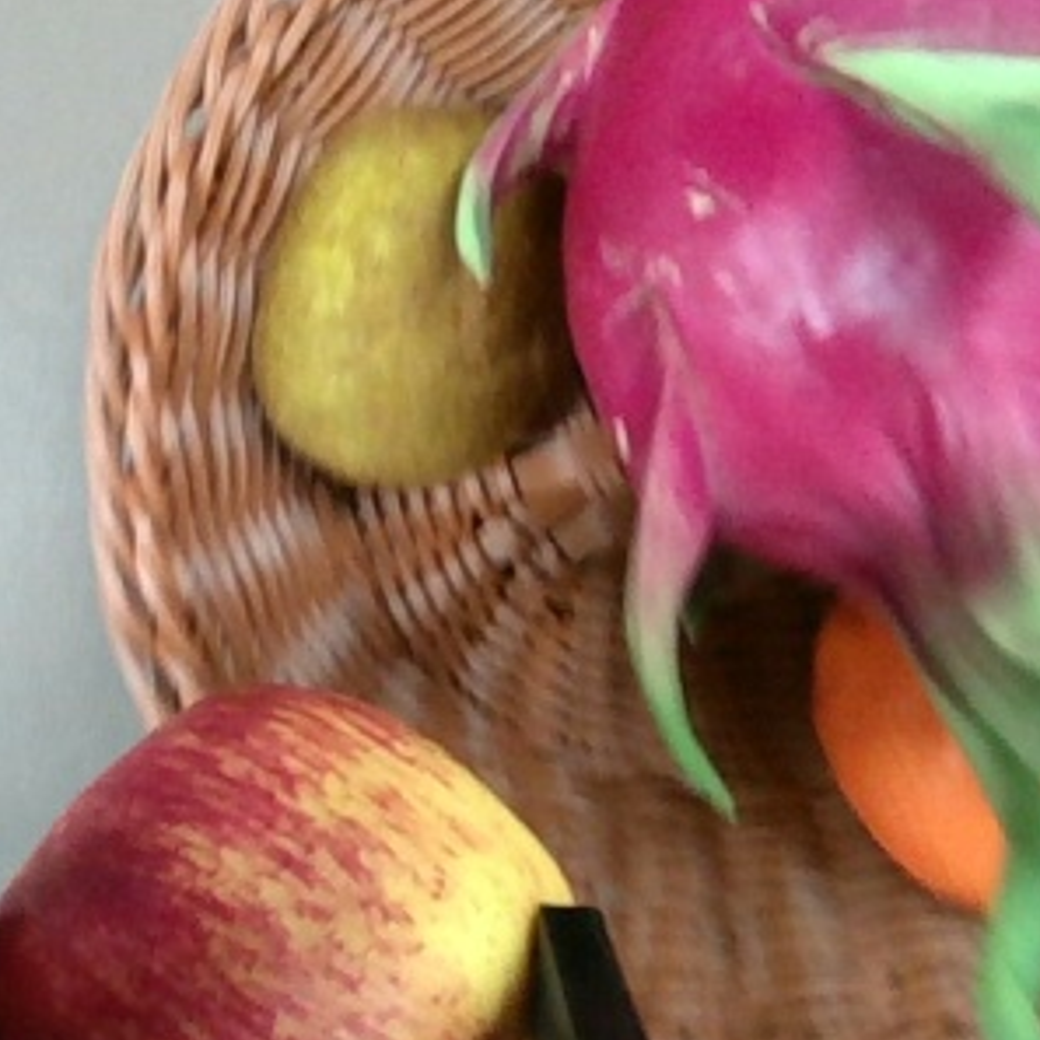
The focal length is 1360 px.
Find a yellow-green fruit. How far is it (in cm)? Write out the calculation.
Location: (407, 372)
Edges: (386, 111), (426, 480)
Size in the image = √((426 - 386)² + (480 - 111)²) = 371 px
Actual size ≈ 6.4 cm
Depth = focal length × actual size / size in the image = 1360 × 6.4 / 371 = 23.5 cm
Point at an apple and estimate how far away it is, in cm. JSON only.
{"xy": [267, 940], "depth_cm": 13.4}
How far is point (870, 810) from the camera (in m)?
0.23
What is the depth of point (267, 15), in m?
0.22
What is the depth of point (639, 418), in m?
0.18
